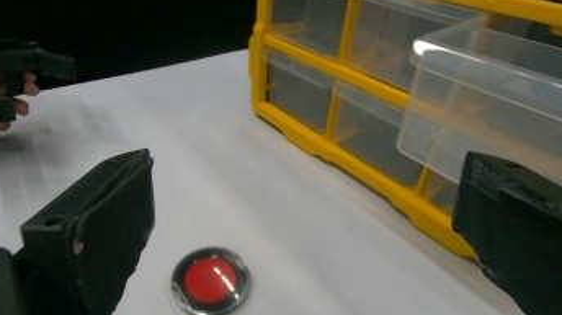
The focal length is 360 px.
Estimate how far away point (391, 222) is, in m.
0.354
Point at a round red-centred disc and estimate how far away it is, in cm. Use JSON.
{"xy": [211, 275], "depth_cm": 28.5}
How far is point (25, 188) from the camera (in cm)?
36.4
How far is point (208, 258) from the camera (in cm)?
29.7
